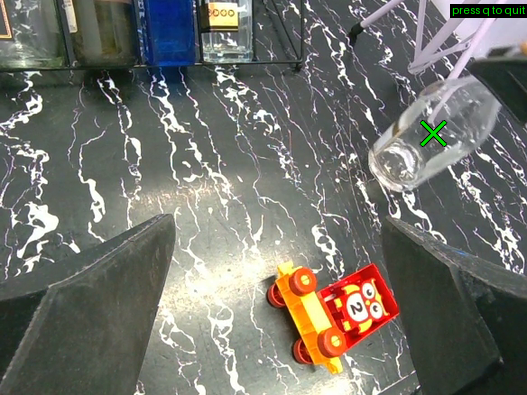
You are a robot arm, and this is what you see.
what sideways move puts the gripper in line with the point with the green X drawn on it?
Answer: 179 mm to the right
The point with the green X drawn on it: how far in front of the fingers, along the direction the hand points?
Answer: 228 mm
